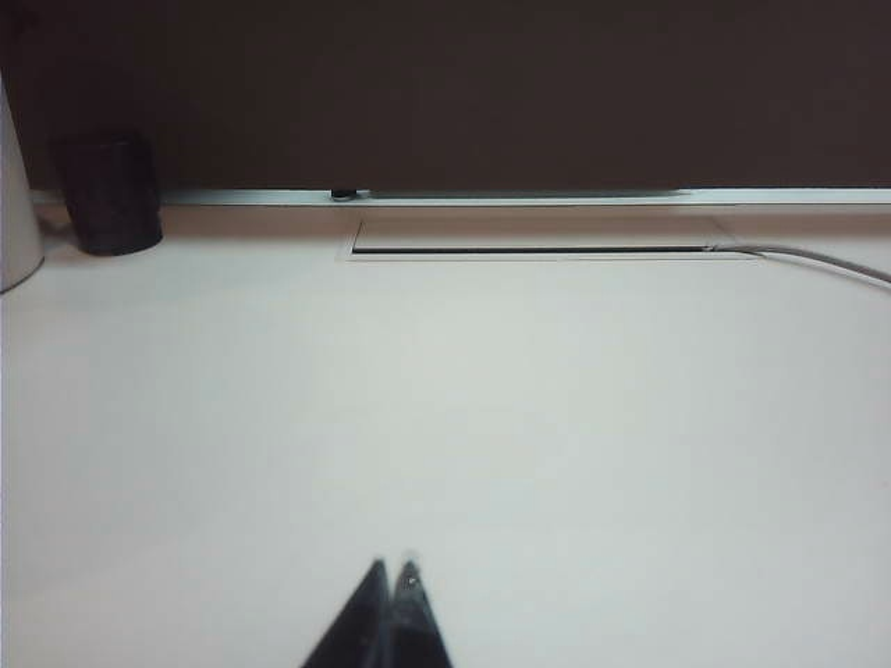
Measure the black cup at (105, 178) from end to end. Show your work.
Real span ≈ 10.6 cm
Opposite edges: (97, 132), (120, 254)
Span in the image = √((120 − 97)² + (254 − 132)²) = 124 px
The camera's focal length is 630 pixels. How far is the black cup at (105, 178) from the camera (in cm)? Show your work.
Depth = focal length × real span / span in the image = 630 × 10.6 / 124 = 53.9 cm
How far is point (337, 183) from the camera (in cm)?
66.9
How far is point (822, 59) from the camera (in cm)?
60.4
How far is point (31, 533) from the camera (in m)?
0.281
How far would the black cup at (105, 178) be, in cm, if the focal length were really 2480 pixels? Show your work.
Depth = focal length × real span / span in the image = 2480 × 10.6 / 124 = 212.0 cm
